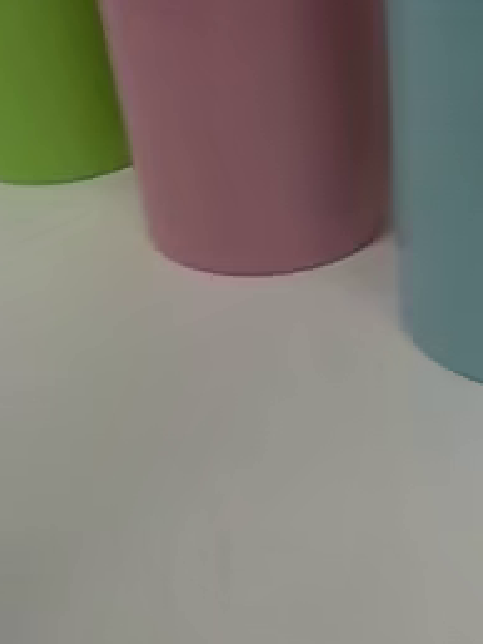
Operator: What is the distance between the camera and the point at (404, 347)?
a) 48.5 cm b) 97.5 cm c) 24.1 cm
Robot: a)
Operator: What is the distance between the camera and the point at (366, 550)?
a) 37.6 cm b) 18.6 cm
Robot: a)
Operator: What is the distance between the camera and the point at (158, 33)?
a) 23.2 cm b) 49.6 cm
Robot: b)
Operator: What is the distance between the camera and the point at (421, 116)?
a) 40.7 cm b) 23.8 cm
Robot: a)
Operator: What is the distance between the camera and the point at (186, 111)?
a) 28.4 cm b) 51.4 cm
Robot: b)
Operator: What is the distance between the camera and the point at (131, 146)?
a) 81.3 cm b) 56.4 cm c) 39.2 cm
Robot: b)
